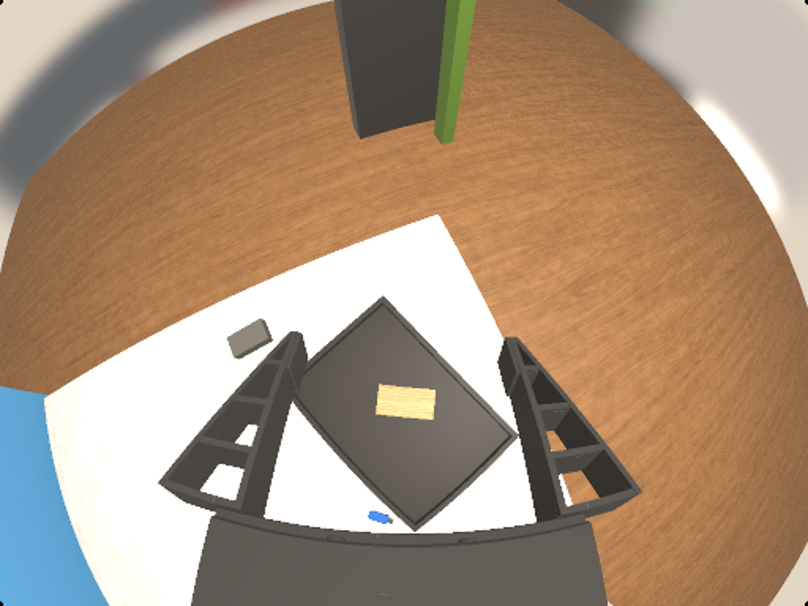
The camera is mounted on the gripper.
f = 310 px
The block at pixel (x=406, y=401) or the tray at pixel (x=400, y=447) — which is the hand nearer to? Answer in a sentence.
When the block at pixel (x=406, y=401) and the tray at pixel (x=400, y=447) are compared by distance to the fingertips, the closer is the block.
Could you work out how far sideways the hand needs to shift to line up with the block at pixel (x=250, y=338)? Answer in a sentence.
With respect to the gripper tips, the lateral displacement of the block at pixel (x=250, y=338) is 8.6 inches to the left.
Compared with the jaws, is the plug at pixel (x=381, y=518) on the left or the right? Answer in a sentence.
Aligning the TCP with the plug at pixel (x=381, y=518) requires a shift to the left.
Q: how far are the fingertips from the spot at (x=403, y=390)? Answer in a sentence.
From the fingertips, the distance to the spot at (x=403, y=390) comes to 9.4 inches.
